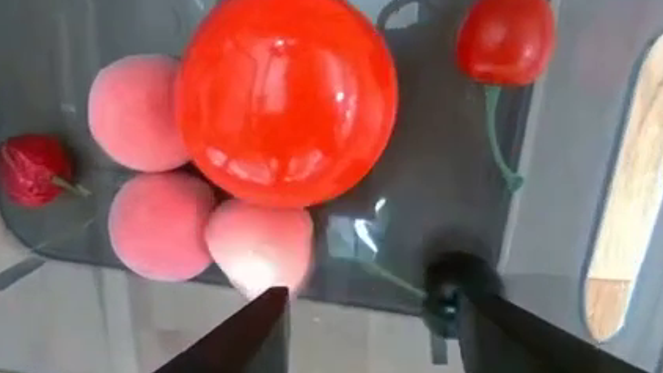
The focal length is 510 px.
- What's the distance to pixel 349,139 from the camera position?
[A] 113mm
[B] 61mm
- A
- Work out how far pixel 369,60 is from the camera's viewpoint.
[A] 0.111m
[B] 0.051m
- A
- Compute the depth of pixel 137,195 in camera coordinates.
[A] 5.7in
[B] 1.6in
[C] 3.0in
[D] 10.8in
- A
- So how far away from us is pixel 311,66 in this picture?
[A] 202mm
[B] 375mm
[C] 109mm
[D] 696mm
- C
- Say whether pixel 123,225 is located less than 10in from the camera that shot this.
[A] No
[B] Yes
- B
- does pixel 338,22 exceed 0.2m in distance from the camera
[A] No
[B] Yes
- A
